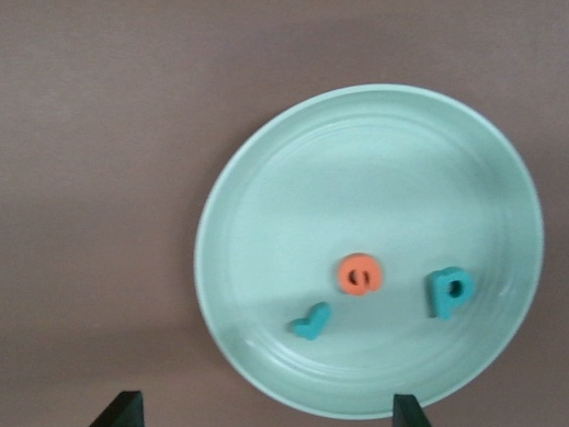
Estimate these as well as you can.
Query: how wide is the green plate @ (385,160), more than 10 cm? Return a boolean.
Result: true
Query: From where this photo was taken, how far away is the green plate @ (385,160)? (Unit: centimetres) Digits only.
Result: 24.4
